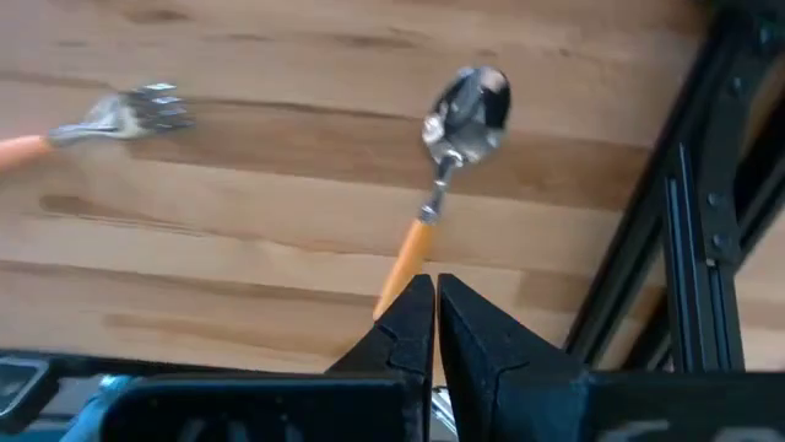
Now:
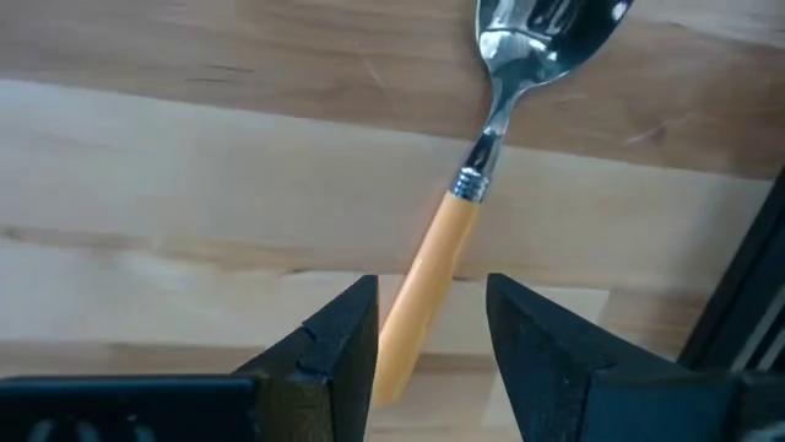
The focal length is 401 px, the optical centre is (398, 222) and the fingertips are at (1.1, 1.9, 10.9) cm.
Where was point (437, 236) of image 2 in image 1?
[412, 242]
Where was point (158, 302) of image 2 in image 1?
[274, 265]
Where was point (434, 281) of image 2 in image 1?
[411, 264]
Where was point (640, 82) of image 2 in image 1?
[525, 161]
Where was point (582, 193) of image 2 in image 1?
[498, 217]
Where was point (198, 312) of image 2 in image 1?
[293, 271]
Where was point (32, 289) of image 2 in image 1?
[216, 256]
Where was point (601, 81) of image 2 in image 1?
[501, 161]
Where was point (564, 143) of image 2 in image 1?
[483, 192]
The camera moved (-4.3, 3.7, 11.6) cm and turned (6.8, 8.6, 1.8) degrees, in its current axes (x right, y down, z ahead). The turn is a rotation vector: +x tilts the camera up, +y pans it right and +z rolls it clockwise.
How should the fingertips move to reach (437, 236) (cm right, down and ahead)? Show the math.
Match in image 1: (412, 242)
Lens distortion: small
Without the rotation = (412, 242) rotated by (-6.8, -8.6, -1.8) degrees = (353, 291)
Shift in x = 353 − 437 = -84 px
Pixels from centre = 353 − 398 = -45 px
Depth = (focal length × move right − pixels from centre × move ahead) ÷ shift = (401 × (-4.3) − (-45) × 11.6) ÷ (-84) = (-1724.3 − (-522)) ÷ (-84) = -1202.3 ÷ (-84) = 14.3 cm
Right of the camera = (x − centre x) × depth ÷ focal length = (437 − 398) × 14.3 ÷ 401 = 1.4 cm
Down from the camera = (y − centre y) × depth ÷ focal length = (236 − 222) × 14.3 ÷ 401 = 0.5 cm
Offset = (right, down, depth) − fingertips = (1.4, 0.5, 14.3) − (1.1, 1.9, 10.9) = (0.3, -1.4, 3.4) cm
Is that point where the fingertips would close? no
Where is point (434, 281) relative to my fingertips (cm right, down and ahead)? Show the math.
Match in image 1: (411, 264)
Lens distortion: small
Without the rotation = (411, 264) rotated by (-6.8, -8.6, -1.8) degrees = (352, 314)
Shift in x = 352 − 434 = -82 px
Pixels from centre = 352 − 398 = -46 px
Depth = (focal length × move right − pixels from centre × move ahead) ÷ shift = (401 × (-4.3) − (-46) × 11.6) ÷ (-82) = (-1724.3 − (-533.6)) ÷ (-82) = -1190.7 ÷ (-82) = 14.5 cm
Right of the camera = (x − centre x) × depth ÷ focal length = (434 − 398) × 14.5 ÷ 401 = 1.3 cm
Down from the camera = (y − centre y) × depth ÷ focal length = (281 − 222) × 14.5 ÷ 401 = 2.1 cm
Offset = (right, down, depth) − fingertips = (1.3, 2.1, 14.5) − (1.1, 1.9, 10.9) = (0.2, 0.2, 3.6) cm
Is that point where the fingertips would close? no
